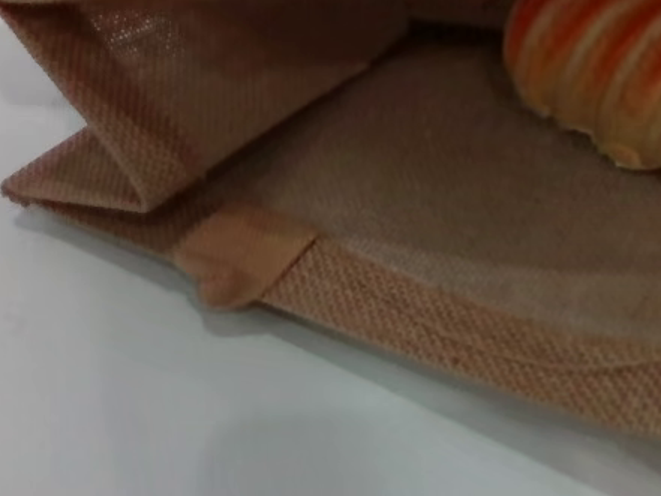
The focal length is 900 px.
(1) Which is closer to where the photo was taken from, pixel 610,472 or pixel 567,128?
Solution: pixel 610,472
(2) Pixel 369,306 — depth?
Solution: around 259 millimetres
(3) How far from the camera would you say pixel 363,487 is?
Solution: around 238 millimetres
(4) From where this photo was taken, how far away is pixel 269,256?
Solution: around 276 millimetres
(5) Report the depth value at pixel 147,134.
Solution: around 281 millimetres
(6) I need to know: is pixel 0,63 over 230 millimetres from the camera? True or false?
Solution: true
